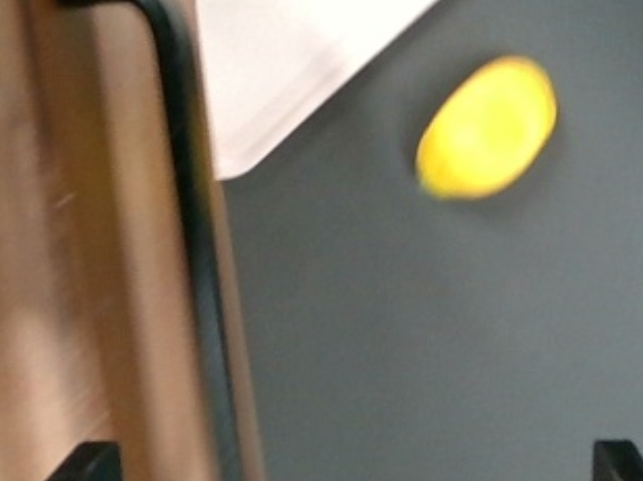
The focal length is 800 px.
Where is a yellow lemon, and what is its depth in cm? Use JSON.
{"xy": [488, 129], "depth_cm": 41.7}
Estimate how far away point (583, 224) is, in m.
0.46
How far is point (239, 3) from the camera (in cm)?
46.1
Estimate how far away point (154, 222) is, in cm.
22.8
